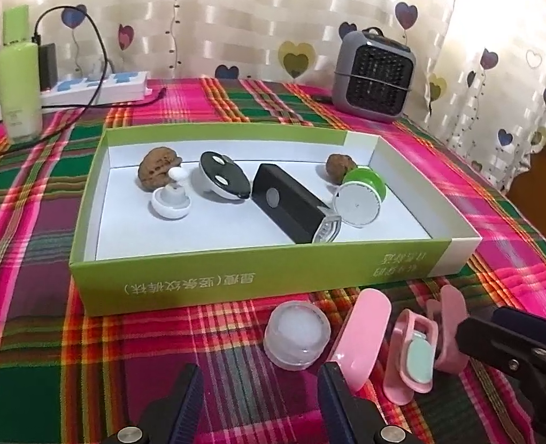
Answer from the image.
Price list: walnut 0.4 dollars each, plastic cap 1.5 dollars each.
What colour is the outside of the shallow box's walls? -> Green.
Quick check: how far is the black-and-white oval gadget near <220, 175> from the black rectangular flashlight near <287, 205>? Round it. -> 2 in
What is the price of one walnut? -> One walnut costs 0.4 dollars.
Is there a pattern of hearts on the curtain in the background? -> Yes, the curtain has hearts on it.
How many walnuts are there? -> Two walnuts.
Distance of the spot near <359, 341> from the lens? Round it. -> 5 in
